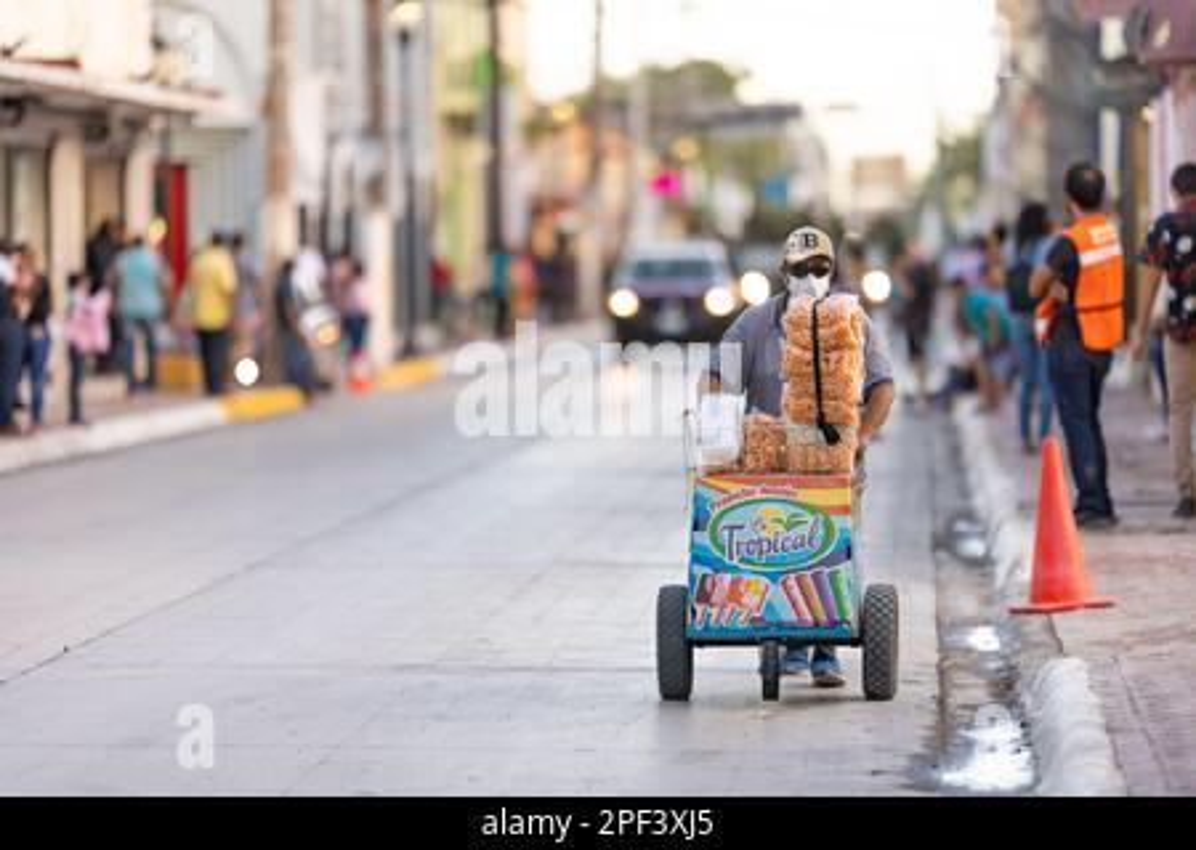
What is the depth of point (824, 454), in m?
12.102
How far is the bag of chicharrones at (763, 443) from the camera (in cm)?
1211.7
